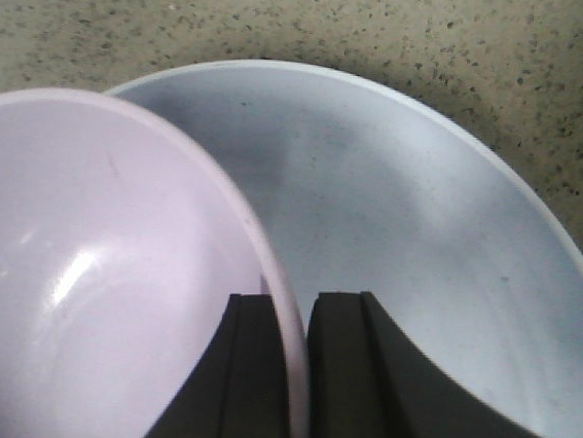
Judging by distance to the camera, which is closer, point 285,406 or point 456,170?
point 285,406

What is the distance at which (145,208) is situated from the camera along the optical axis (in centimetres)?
15.1

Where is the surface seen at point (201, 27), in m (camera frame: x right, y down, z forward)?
(-0.036, -0.078, 0.206)

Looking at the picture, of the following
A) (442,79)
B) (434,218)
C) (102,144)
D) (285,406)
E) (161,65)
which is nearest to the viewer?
(285,406)

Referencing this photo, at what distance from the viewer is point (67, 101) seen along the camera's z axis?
0.122 meters

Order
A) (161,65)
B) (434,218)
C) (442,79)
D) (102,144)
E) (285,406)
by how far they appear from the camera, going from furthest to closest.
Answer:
(161,65)
(442,79)
(434,218)
(102,144)
(285,406)

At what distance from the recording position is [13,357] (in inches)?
6.39

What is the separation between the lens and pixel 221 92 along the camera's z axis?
170 mm

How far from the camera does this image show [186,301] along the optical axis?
157mm

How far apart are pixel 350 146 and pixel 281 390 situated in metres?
0.097

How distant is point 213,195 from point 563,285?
0.094 meters

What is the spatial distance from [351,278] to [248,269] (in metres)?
0.038

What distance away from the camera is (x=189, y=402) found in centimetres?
7.9

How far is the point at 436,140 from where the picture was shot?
14.8 centimetres

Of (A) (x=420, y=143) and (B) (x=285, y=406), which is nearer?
(B) (x=285, y=406)

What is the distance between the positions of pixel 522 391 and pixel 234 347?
0.092m

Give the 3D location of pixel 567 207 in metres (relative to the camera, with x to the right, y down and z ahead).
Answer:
(0.086, -0.004, 0.160)

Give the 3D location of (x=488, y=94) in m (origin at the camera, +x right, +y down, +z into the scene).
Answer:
(0.067, -0.042, 0.172)

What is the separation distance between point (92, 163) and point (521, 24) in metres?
0.148

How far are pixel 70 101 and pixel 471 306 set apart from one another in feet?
0.399

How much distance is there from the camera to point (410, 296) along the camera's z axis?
0.158m

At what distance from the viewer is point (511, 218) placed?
141 mm

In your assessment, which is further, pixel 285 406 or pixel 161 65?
pixel 161 65
